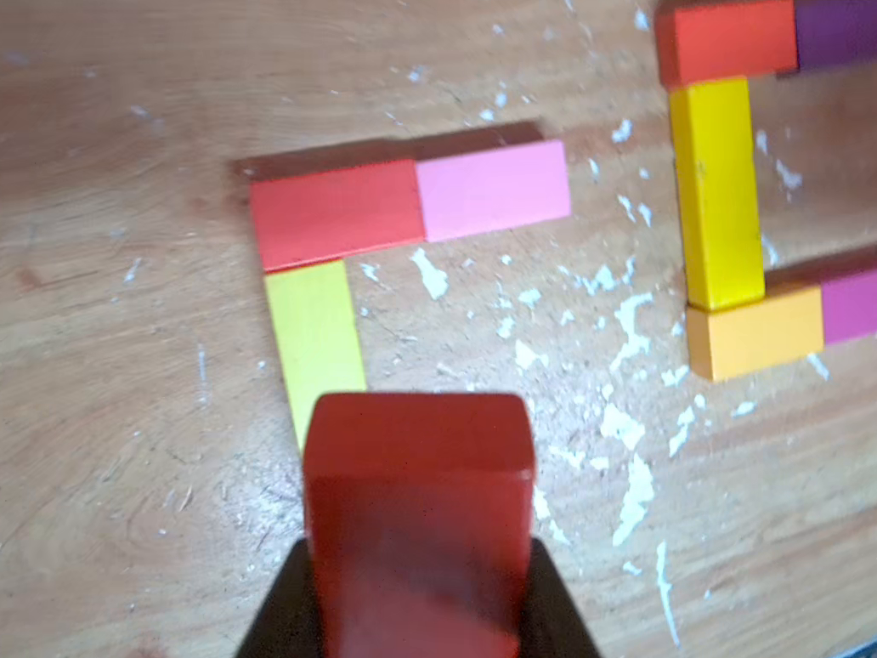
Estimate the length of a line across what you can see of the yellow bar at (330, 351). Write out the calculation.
Physical span ≈ 2.9 cm
Edge pixels: (280, 362), (360, 346)
Apparent span = √((360 − 280)² + (362 − 346)²) = 82 px
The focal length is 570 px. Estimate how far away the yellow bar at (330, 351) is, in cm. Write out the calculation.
Depth = focal length × physical span ÷ apparent span = 570 × 2.9 ÷ 82 = 20.2 cm
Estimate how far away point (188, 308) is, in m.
0.208
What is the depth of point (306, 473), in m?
0.072
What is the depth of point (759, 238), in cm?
24.8
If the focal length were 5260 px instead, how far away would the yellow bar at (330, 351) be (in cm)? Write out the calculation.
Depth = focal length × physical span ÷ apparent span = 5260 × 2.9 ÷ 82 = 186.0 cm
